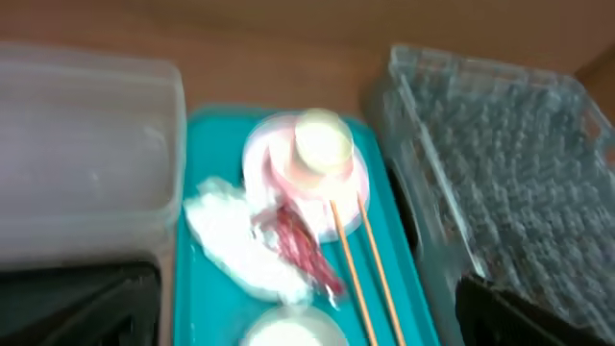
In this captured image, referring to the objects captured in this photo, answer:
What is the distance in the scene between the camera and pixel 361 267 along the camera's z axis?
0.415m

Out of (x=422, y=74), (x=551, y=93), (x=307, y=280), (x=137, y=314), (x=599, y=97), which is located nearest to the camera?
(x=137, y=314)

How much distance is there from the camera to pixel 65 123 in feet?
1.271

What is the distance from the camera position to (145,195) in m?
0.372

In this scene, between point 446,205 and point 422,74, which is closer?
point 446,205

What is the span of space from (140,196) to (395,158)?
36.3 centimetres

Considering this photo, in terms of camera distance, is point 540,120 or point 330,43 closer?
point 330,43

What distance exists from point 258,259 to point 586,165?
70.0cm

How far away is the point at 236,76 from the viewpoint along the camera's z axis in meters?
0.526

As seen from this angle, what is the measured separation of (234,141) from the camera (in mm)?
455

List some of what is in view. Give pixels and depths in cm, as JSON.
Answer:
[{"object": "napkin", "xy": [235, 241], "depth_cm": 35.5}]

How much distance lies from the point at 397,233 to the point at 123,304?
1.366ft

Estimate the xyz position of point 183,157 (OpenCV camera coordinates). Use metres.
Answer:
(-0.124, -0.017, 0.308)

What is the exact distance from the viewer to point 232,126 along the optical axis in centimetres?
46.6

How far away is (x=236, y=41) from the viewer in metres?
0.570

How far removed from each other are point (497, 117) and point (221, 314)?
24.95 inches

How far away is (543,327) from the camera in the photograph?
0.204 feet

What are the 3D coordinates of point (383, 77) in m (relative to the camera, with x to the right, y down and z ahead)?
(0.128, -0.166, 0.533)
